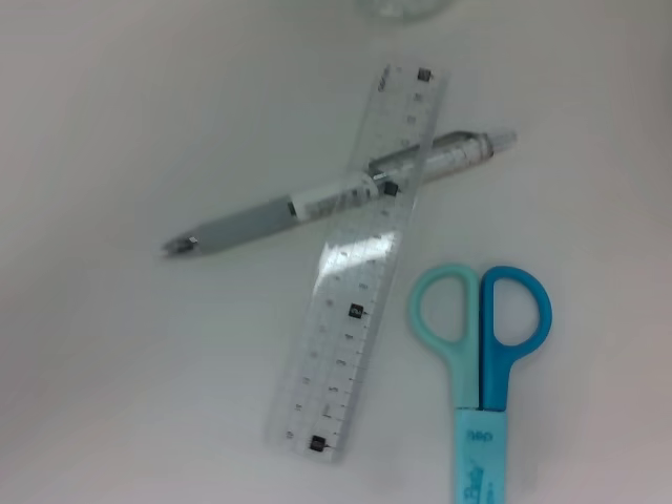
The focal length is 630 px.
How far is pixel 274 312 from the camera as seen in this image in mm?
246

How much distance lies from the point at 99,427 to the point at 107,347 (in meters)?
0.03

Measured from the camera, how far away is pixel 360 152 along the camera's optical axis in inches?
10.08

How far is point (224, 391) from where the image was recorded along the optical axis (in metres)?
0.24

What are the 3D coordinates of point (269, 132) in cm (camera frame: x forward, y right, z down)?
(27.0, -3.1, -5.1)

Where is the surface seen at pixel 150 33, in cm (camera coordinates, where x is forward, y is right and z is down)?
(28.8, -8.6, -9.9)

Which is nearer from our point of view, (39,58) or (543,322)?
(543,322)

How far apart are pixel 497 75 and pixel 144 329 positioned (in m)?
0.18

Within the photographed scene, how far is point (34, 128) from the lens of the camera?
0.28m

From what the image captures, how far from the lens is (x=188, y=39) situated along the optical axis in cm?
28.6

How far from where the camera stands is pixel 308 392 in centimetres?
23.4

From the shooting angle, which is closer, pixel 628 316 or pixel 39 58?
pixel 628 316

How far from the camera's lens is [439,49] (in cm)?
27.9

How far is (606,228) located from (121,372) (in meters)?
0.20

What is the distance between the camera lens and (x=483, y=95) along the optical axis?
0.892ft

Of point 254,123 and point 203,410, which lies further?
point 254,123

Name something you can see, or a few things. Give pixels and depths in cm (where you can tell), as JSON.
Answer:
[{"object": "blue scissors", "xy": [483, 324], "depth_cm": 23.7}, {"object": "clear ruler", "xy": [357, 285]}, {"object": "pen", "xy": [314, 198], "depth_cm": 25.1}]

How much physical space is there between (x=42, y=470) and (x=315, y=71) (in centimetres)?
19.1
